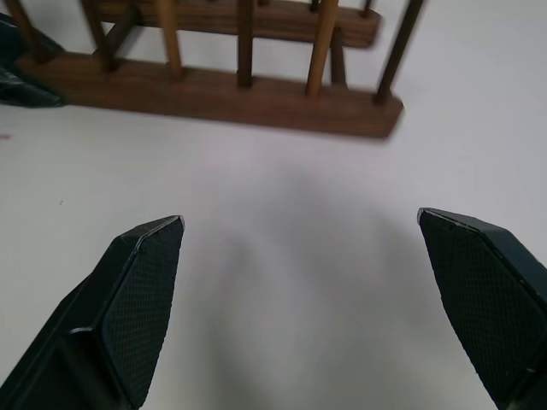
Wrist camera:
- depth of the point at x=140, y=301: 0.070 metres.
- 3D distance between the point at x=140, y=301 and the point at x=528, y=327: 0.074 metres.
- the point at x=528, y=327 depth from viewpoint: 0.060 metres.
- distance the point at x=150, y=249 to the point at x=61, y=84: 0.170 metres.
